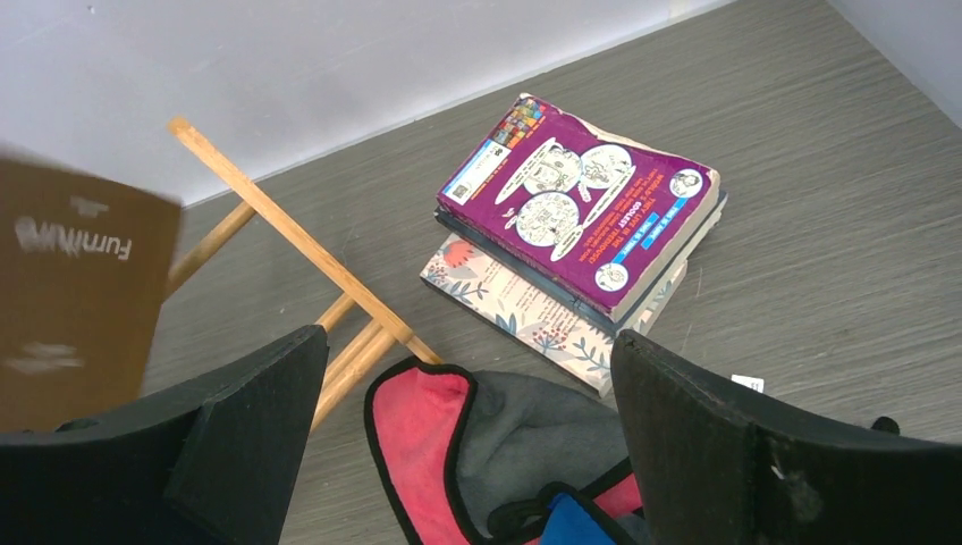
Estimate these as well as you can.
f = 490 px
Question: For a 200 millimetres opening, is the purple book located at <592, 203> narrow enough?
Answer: Yes

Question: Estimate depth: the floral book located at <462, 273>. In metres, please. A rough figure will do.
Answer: 0.45 metres

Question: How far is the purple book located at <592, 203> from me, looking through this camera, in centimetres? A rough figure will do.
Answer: 39 centimetres

